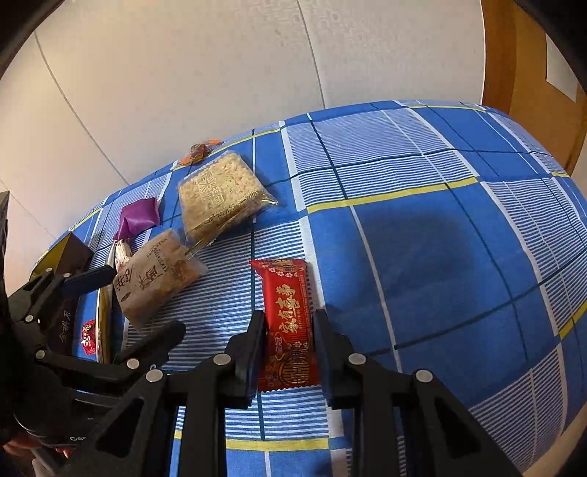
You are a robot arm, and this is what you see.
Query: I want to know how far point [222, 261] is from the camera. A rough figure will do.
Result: 17 centimetres
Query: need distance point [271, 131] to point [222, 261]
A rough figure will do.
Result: 19 centimetres
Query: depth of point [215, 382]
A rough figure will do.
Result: 6 centimetres
